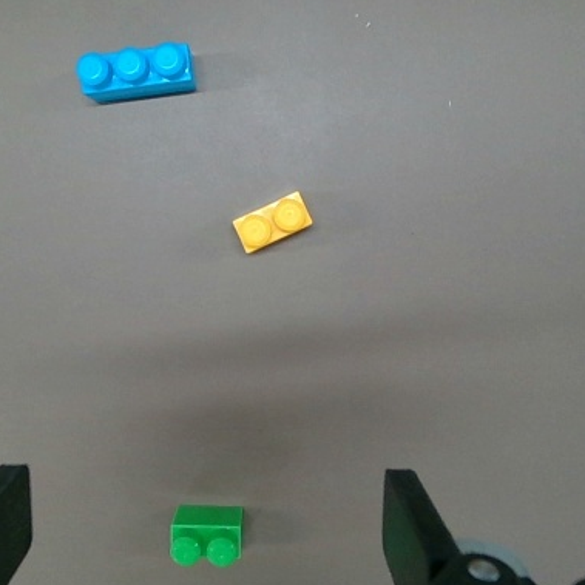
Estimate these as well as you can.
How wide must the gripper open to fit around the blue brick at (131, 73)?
1.7 inches

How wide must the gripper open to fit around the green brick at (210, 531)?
2.4 inches

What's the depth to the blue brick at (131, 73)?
19.4 inches

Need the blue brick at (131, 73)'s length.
3.7 inches

